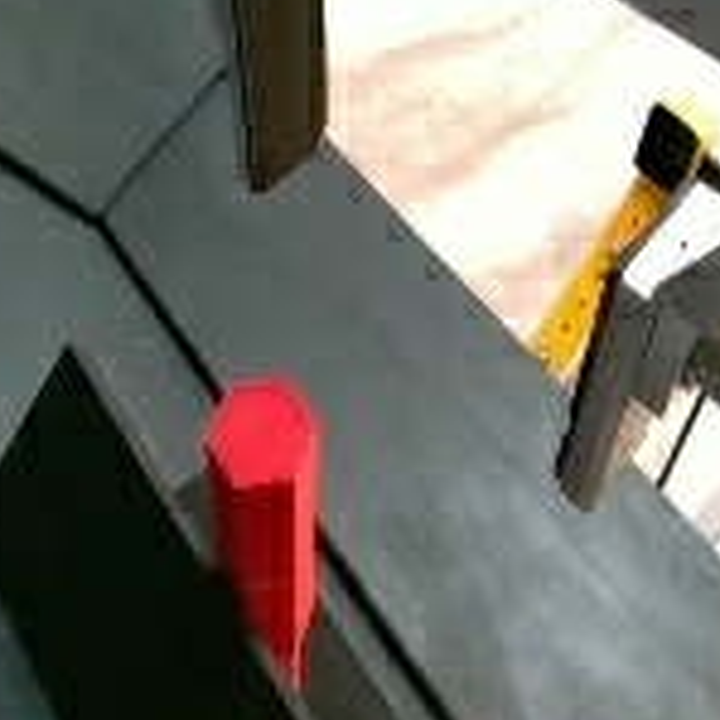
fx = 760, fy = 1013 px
Seen from the camera, of the point at column 161, row 263 and the point at column 364, row 707 the further one is the point at column 161, row 263.
A string stretched from the point at column 466, row 311 to the point at column 442, row 582 would measure 176 millimeters.
The point at column 16, row 99 has a depth from the camera of 473 millimeters.
The depth of the point at column 190, row 277 is 519 millimeters.
The point at column 664, row 485 and the point at column 16, row 99 sit about 471 millimeters from each other.
Of the point at column 664, row 485 and the point at column 442, row 582, the one farther from the camera is the point at column 664, row 485.
The scene depth at the point at column 466, row 311 is 540 millimeters.
As the crow flies, the point at column 190, row 277 to the point at column 161, row 263 is 23 millimeters.
